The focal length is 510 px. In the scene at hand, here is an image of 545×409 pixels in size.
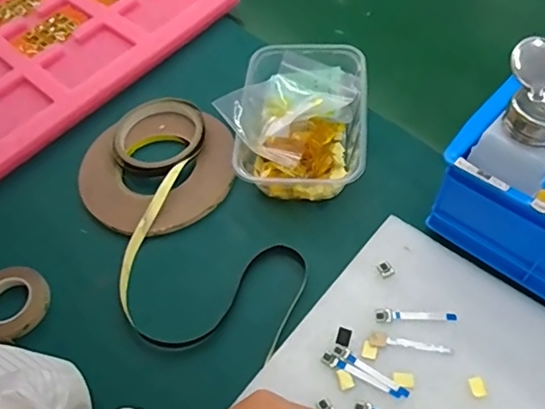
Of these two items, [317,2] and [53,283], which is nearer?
[53,283]

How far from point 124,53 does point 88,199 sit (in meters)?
0.195

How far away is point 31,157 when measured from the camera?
539mm

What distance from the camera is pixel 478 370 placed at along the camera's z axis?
370mm

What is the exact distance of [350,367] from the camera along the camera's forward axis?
0.378 m

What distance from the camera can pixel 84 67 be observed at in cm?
58.2

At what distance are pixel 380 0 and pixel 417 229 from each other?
13.76 inches

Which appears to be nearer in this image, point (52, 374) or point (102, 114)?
point (52, 374)

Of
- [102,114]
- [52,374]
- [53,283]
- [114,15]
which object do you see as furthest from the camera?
[114,15]

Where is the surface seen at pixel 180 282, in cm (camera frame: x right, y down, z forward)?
(-8.0, 6.8, 44.7)

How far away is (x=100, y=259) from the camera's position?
17.86 inches

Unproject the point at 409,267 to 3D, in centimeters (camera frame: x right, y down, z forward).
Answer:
(11.1, 5.1, 41.8)

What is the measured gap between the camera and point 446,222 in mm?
422

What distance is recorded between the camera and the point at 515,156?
0.356 m

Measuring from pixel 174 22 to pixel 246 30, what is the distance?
9.3 centimetres

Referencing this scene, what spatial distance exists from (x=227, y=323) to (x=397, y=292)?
137 mm

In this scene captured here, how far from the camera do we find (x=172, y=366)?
1.302ft

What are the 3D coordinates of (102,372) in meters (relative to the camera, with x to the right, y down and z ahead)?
(-0.130, 0.129, 0.393)

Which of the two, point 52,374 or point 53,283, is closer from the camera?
point 52,374

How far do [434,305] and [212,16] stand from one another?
1.388 feet

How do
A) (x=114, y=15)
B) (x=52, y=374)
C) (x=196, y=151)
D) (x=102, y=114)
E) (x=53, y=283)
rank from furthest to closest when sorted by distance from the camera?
(x=114, y=15)
(x=102, y=114)
(x=196, y=151)
(x=53, y=283)
(x=52, y=374)

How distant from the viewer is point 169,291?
44.0 centimetres

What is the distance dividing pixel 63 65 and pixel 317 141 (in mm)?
330
